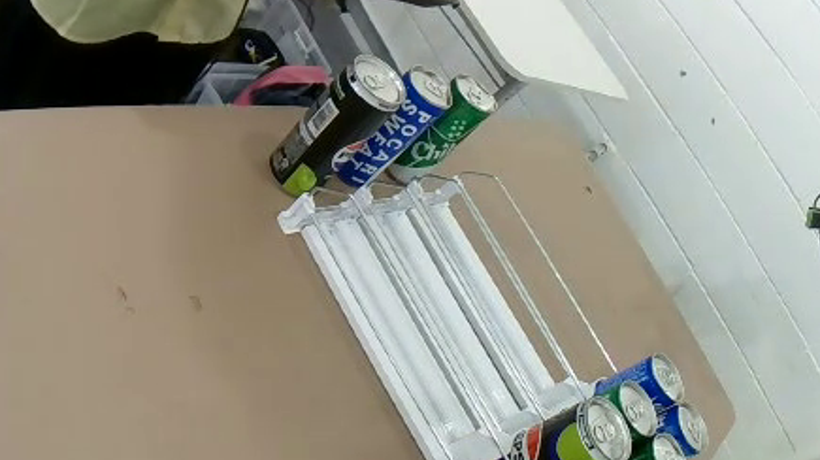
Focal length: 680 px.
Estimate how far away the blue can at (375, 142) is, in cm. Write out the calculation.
Real size: about 13.5 cm
Edge pixels: (339, 179), (441, 76)
Size in pixels = sqrt((441 - 339)^2 + (179 - 76)^2) = 145 px
Depth = focal length * real size / size in pixels = 680 * 13.5 / 145 = 63.3 cm
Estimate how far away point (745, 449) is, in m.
2.023
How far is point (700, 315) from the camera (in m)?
2.010
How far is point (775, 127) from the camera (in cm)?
178.5
